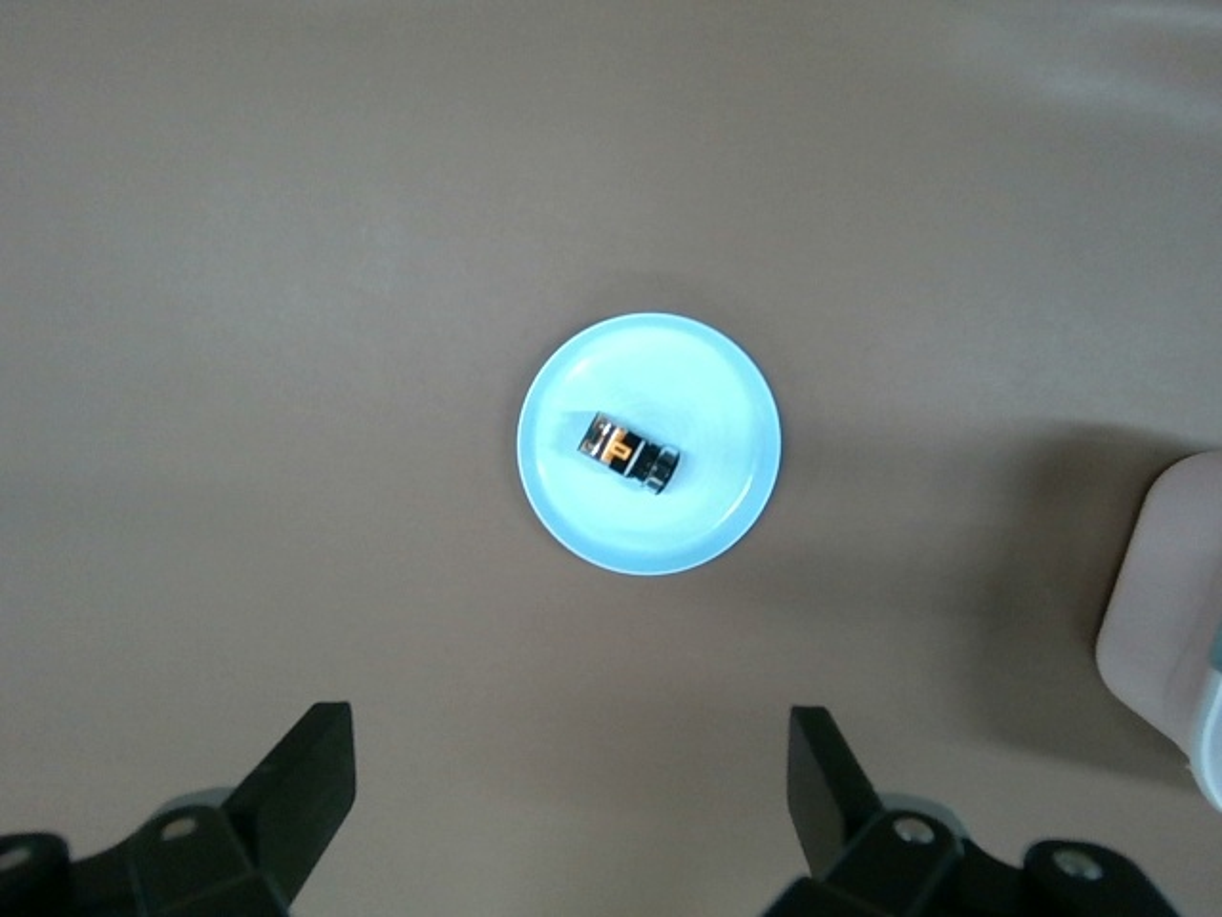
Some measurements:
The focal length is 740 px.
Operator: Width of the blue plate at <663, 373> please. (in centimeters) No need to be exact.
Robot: 19 centimeters wide.
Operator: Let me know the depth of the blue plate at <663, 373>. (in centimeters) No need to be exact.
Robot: It's roughly 53 centimeters from the lens.
